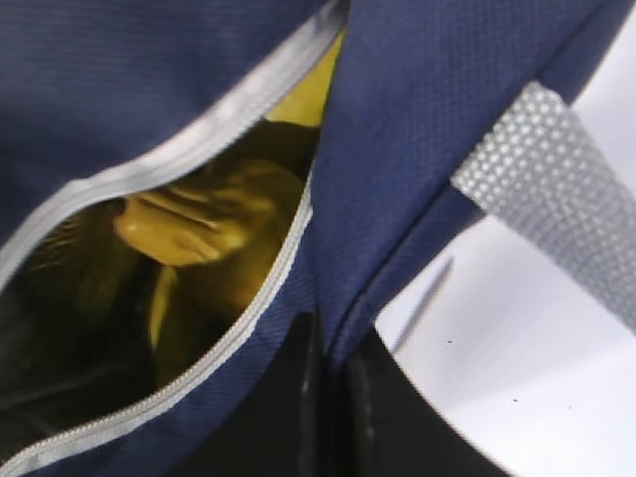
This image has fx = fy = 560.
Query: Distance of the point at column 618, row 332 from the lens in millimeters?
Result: Looks like 333 mm.
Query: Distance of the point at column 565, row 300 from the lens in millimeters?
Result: It's 335 mm away.
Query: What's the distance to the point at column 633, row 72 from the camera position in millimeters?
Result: Maybe 334 mm.
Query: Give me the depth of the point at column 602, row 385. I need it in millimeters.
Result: It's roughly 332 mm from the lens.
